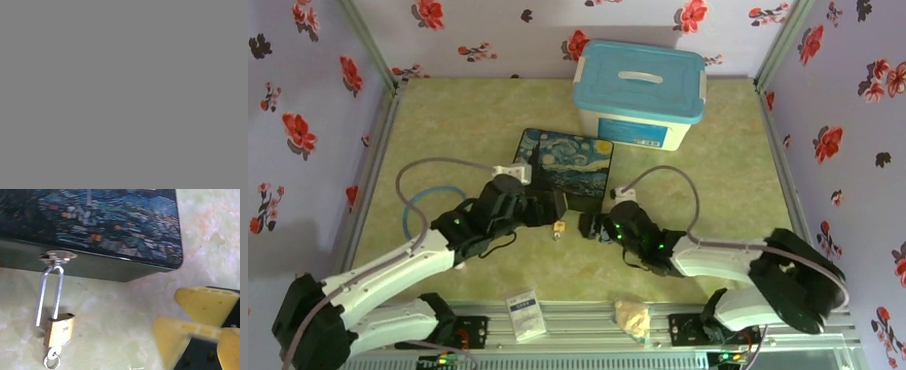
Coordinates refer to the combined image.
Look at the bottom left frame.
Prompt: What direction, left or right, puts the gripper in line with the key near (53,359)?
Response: Left.

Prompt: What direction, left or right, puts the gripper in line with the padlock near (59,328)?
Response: Left.

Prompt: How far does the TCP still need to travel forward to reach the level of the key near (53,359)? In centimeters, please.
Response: 7.3 cm.

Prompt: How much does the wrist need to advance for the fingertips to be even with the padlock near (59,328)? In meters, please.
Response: 0.079 m.

